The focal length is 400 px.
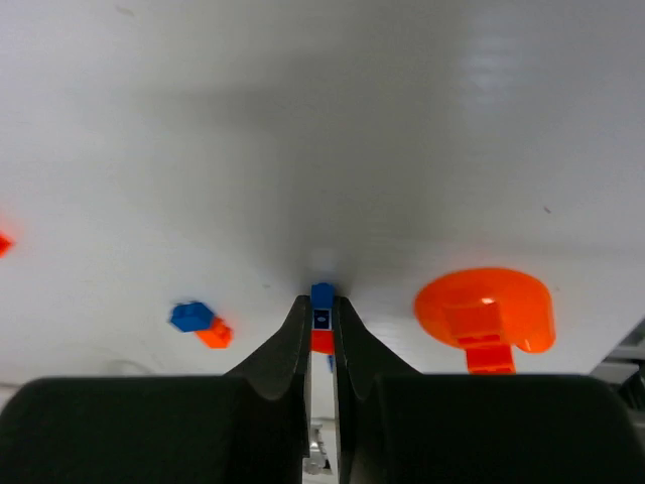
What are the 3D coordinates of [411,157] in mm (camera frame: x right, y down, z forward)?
(21, -22, 100)

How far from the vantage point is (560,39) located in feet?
0.246

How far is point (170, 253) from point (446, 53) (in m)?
0.110

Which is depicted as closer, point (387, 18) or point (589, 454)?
point (589, 454)

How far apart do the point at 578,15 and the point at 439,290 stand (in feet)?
0.281

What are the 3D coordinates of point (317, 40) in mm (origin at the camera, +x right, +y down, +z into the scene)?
(-2, -42, 81)

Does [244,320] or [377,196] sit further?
[244,320]

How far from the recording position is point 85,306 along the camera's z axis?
18.2cm

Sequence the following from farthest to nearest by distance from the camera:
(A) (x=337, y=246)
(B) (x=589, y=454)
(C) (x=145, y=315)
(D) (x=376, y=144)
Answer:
(C) (x=145, y=315), (A) (x=337, y=246), (D) (x=376, y=144), (B) (x=589, y=454)

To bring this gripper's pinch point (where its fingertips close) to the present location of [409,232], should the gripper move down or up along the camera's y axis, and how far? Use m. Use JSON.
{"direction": "up", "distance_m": 0.026}

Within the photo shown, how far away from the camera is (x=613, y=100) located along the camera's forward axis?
0.083 metres

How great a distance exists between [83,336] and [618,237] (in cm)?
23.8

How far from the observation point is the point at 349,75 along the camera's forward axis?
0.086 m

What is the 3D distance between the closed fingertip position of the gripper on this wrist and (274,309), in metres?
0.024

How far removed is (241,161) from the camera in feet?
0.351

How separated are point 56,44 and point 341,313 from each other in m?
0.099

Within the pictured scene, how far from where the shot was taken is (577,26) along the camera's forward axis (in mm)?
73

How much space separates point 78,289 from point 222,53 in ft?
0.445

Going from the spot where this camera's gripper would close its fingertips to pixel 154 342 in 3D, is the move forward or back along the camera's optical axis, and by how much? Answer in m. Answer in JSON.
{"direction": "forward", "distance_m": 0.053}

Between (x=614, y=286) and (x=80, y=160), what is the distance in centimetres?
16.9

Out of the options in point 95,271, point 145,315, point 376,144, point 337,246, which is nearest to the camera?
point 376,144

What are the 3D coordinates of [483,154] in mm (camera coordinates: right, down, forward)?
(37, -23, 96)

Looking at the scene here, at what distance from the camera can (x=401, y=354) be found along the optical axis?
179 millimetres

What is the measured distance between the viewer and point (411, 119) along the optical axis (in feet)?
0.301

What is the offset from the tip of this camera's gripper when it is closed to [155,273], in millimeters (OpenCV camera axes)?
(-65, -11, 5)

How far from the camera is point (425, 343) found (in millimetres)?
169

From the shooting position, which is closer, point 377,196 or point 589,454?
point 589,454
